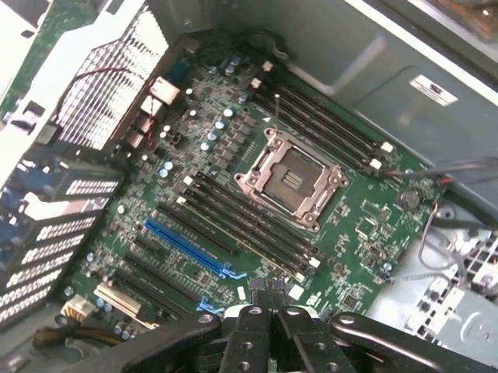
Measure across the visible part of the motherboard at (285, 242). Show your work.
Actual size ≈ 29.3 cm
Opposite edges: (132, 160), (377, 291)
Size in pixels = √((377 − 132)² + (291 − 160)²) = 278 px
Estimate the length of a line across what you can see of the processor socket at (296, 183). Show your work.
Actual size ≈ 8.5 cm
Opposite edges: (257, 158), (326, 202)
Size in pixels = √((326 − 257)² + (202 − 158)²) = 82 px
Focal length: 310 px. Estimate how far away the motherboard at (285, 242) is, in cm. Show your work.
Depth = focal length × actual size ÷ size in pixels = 310 × 29.3 ÷ 278 = 32.7 cm
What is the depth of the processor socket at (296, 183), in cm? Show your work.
Depth = focal length × actual size ÷ size in pixels = 310 × 8.5 ÷ 82 = 32.1 cm
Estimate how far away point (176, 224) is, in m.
0.318
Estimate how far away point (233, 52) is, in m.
0.316
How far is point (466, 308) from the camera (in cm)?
24.5
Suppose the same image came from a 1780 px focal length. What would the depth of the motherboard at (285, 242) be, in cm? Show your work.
Depth = focal length × actual size ÷ size in pixels = 1780 × 29.3 ÷ 278 = 187.6 cm
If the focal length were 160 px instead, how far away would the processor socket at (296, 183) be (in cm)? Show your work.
Depth = focal length × actual size ÷ size in pixels = 160 × 8.5 ÷ 82 = 16.6 cm
